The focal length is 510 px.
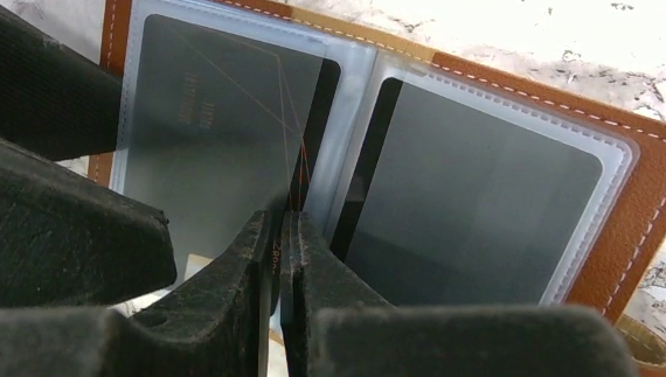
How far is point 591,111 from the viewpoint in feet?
0.377

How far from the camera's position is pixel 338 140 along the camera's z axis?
5.33 inches

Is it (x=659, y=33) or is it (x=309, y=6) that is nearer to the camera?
(x=659, y=33)

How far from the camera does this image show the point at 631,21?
0.386 feet

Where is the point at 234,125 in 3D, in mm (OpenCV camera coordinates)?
(-28, -18, 140)

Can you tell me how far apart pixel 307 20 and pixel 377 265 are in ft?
0.224

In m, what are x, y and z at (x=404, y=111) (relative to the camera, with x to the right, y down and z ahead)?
(0.017, -0.019, 0.125)

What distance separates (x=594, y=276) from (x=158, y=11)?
130 millimetres

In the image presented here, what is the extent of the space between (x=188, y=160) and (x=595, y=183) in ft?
0.345

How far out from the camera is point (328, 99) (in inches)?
5.27

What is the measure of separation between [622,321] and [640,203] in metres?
0.036

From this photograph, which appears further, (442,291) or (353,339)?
(442,291)

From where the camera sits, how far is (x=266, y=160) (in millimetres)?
142

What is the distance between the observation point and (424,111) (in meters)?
0.124

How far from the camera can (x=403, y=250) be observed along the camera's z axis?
0.441 ft

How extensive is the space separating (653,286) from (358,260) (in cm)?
7.5

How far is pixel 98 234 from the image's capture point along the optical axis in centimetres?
7.9

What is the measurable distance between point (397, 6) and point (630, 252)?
8.1 cm

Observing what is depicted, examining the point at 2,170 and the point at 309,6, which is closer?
the point at 2,170

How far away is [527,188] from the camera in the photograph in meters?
0.121

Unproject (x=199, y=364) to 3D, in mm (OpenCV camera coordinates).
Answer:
(-13, 16, 47)

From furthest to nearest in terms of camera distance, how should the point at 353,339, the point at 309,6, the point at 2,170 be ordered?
the point at 309,6
the point at 2,170
the point at 353,339

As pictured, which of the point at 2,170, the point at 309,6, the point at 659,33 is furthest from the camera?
the point at 309,6
